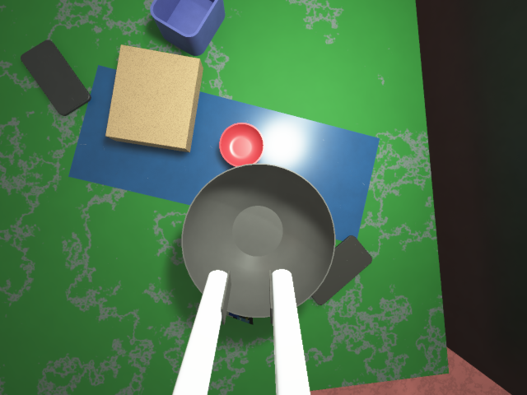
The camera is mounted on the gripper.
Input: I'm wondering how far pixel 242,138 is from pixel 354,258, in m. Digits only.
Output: 0.36
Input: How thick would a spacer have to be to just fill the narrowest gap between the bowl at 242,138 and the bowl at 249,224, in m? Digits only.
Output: 0.04
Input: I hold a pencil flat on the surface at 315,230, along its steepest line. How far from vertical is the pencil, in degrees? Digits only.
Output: 30
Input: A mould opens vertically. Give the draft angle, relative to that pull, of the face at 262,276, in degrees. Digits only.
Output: 48
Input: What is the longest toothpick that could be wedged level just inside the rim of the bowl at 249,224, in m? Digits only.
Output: 0.25
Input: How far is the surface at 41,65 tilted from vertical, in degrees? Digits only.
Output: 90
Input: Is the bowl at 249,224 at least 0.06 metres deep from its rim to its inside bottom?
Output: yes
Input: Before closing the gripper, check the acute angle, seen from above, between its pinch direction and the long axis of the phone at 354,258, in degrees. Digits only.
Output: 38
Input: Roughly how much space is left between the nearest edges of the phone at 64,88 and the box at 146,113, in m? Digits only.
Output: 0.06
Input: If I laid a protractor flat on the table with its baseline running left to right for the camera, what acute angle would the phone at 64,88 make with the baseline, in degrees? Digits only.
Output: 55
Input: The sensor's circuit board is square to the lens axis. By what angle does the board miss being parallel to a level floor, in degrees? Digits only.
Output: 3
